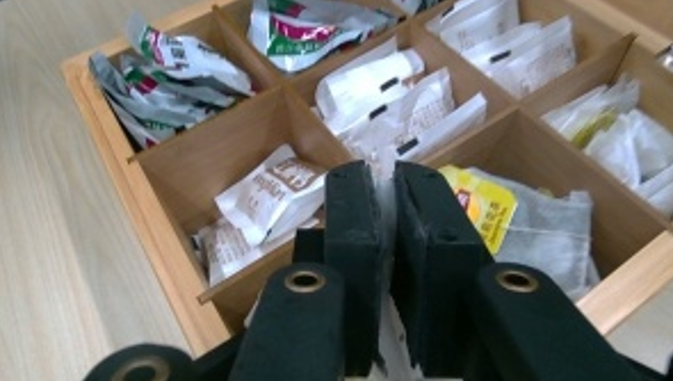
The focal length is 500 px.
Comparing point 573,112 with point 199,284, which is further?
point 573,112

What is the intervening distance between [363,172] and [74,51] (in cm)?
32.7

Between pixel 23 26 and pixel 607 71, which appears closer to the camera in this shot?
pixel 607 71

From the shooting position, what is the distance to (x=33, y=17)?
381 mm

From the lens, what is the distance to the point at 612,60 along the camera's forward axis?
216 mm

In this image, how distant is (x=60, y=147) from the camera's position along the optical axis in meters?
0.304

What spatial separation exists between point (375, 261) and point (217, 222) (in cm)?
18.3

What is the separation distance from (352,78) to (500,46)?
7.7 centimetres

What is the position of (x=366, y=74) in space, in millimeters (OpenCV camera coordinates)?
(14, -54, 227)

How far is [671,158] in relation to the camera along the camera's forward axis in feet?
0.682

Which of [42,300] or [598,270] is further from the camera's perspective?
[42,300]

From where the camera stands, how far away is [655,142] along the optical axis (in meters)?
0.190

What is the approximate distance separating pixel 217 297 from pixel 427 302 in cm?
10.0

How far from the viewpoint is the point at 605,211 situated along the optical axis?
183mm

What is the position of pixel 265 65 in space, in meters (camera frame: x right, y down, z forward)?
(-0.032, -0.056, 0.219)

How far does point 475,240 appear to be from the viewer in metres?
0.078

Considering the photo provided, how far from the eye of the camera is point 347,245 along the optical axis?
7.8 cm

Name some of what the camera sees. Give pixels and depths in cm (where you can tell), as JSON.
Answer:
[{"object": "thin pale tea packet", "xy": [386, 345]}, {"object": "yellow-tagged bag", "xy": [482, 204], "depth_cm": 18.6}]
